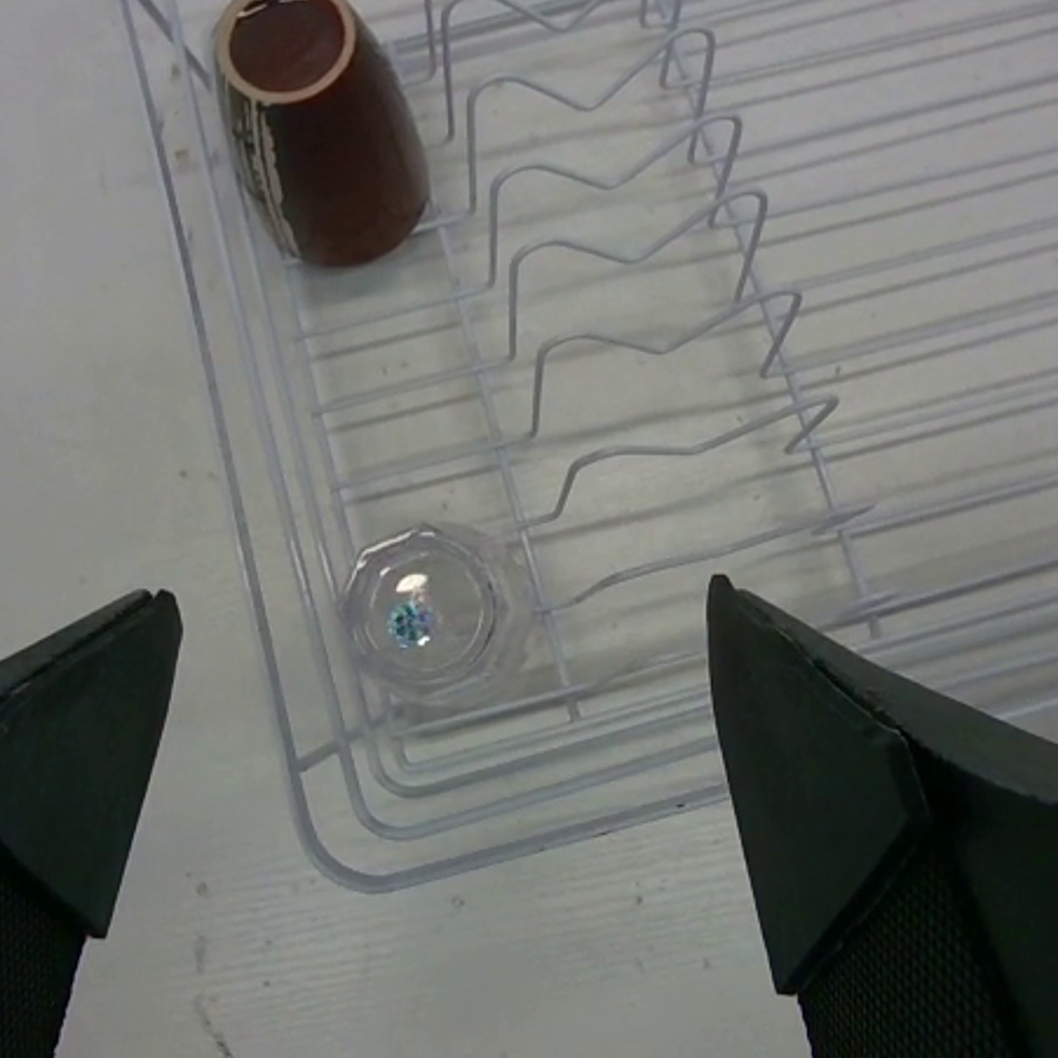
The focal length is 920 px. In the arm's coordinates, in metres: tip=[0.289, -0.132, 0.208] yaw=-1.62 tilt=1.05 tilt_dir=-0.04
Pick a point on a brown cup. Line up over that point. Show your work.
Brown cup: at (324, 144)
Spot straight below the gripper: (458, 671)
Gap right in the image ≈ -0.041 m
Gap up in the image ≈ 0.154 m
Image right, in the arm's axes = (cos(yaw), sin(yaw)) = (cos(-1.62), sin(-1.62)) = (-0.049, -0.999)
Image up, in the arm's axes = (-sin(yaw), cos(yaw)) = (0.999, -0.049)
Move = gap right × image right + gap up × image up = -0.041 × (-0.049, -0.999) + 0.154 × (0.999, -0.049) = (0.156, 0.033) m
Goal = tip + move = (0.289, -0.132) + (0.156, 0.033) = (0.445, -0.099) m
Distance to move = √(0.156² + 0.033²) = 0.159 m
Lined up already (within 0.02 m)? 0.159 ≥ 0.02, so no
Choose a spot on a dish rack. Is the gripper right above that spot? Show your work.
Dish rack: at (801, 285)
Spot straight below the gripper: (458, 671)
Gap right in the image ≈ 0.133 m
Gap up in the image ≈ 0.153 m
Image right, in the arm's axes = (cos(yaw), sin(yaw)) = (cos(-1.62), sin(-1.62)) = (-0.049, -0.999)
Image up, in the arm's axes = (-sin(yaw), cos(yaw)) = (0.999, -0.049)
Move = gap right × image right + gap up × image up = 0.133 × (-0.049, -0.999) + 0.153 × (0.999, -0.049) = (0.146, -0.140) m
Goal = tip + move = (0.289, -0.132) + (0.146, -0.140) = (0.435, -0.272) m
Distance to move = √(0.146² + (-0.140)²) = 0.202 m
Lined up (within 0.02 m)? 0.202 ≥ 0.02, so no
